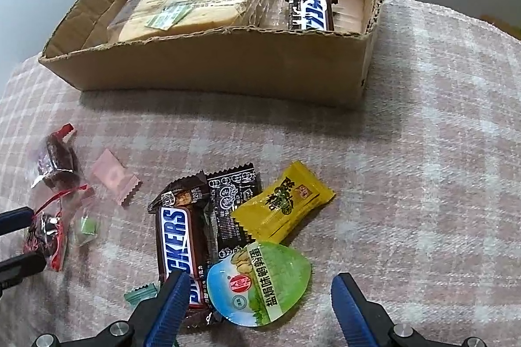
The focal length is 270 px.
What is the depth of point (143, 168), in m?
0.17
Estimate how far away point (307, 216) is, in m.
0.14
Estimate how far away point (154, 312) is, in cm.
8.4
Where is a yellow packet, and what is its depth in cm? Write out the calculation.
Location: (269, 215)
Endpoints: (249, 233), (316, 177)
Size in pixels = sqrt((316 - 249)^2 + (233 - 177)^2) = 87 px
Physical size ≈ 4.6 cm
Depth = focal length * physical size / size in pixels = 270 * 4.6 / 87 = 14.3 cm
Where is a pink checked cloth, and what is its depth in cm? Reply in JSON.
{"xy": [462, 219], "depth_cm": 12.2}
